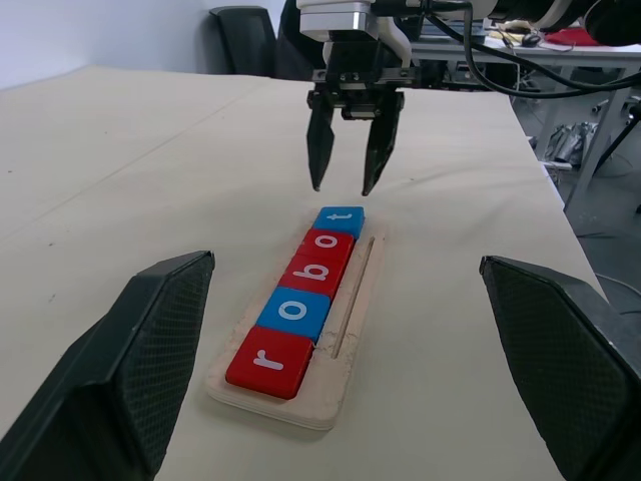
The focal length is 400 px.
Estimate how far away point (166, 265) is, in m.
0.085
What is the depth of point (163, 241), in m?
0.276
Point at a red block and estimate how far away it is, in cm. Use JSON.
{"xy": [270, 361], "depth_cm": 17.9}
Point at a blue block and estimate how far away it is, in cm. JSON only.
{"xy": [292, 311], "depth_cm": 20.5}
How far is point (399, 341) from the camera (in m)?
0.200
